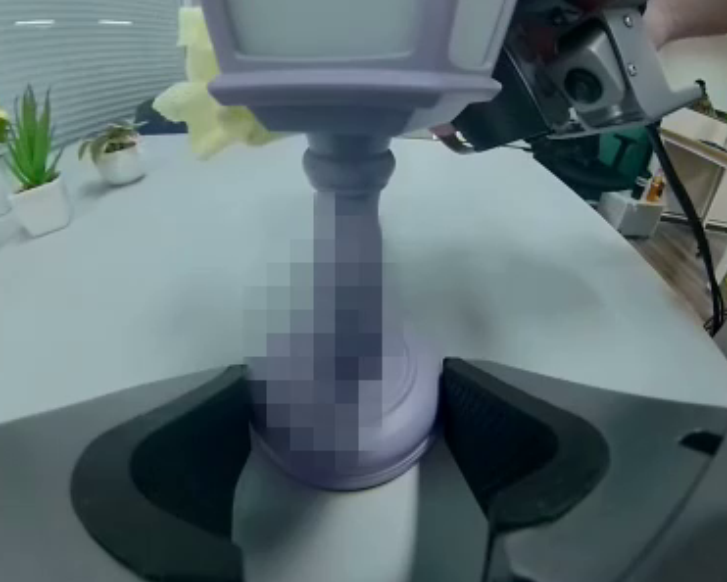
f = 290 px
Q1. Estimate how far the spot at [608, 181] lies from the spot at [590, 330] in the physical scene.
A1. 178 centimeters

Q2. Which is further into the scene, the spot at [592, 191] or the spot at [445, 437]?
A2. the spot at [592, 191]

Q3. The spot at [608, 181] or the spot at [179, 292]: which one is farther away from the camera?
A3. the spot at [608, 181]

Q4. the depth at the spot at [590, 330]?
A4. 15 centimeters

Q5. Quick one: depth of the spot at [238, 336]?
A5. 14 centimeters

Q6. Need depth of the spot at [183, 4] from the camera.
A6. 63 centimeters

